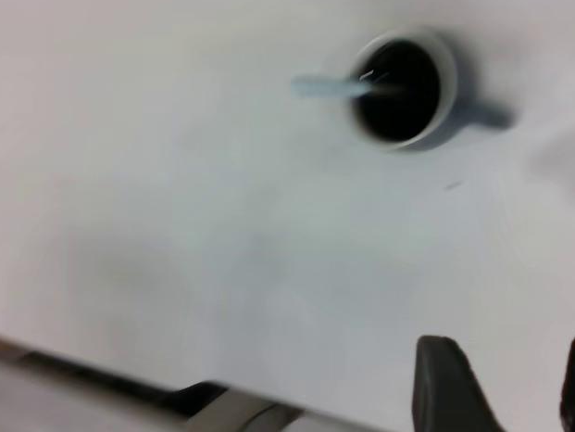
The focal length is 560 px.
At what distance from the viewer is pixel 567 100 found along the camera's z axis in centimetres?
43.5

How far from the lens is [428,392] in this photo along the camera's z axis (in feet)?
0.318

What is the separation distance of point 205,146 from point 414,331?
11.15 inches

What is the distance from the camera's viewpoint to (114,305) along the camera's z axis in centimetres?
69.5

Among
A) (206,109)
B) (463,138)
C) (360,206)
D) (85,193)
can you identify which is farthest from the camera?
(85,193)

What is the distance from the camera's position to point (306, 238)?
0.560 metres

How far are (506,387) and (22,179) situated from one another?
2.034ft

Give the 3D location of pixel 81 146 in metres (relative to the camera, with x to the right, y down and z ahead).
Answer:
(-0.246, -0.083, 0.679)

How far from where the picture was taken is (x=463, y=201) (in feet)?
1.589

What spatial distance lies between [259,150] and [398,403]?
28.1cm

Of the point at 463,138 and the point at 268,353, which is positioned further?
the point at 268,353

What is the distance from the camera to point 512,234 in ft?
1.543

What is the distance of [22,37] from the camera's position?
2.281 ft

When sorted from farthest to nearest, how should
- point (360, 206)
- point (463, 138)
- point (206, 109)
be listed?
point (206, 109) > point (360, 206) > point (463, 138)

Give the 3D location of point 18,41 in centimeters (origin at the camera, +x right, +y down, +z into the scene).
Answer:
(-32.9, -21.4, 69.9)

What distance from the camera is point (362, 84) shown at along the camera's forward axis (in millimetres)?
436

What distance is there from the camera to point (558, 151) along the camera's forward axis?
0.444 metres

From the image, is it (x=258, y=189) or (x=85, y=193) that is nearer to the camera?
(x=258, y=189)

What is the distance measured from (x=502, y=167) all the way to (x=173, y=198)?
1.130 ft

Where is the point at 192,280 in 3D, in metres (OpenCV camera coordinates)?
(-0.107, 0.073, 0.634)

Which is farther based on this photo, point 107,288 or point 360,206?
point 107,288

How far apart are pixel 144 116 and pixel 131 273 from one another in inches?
7.41

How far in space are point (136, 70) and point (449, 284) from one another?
398 mm
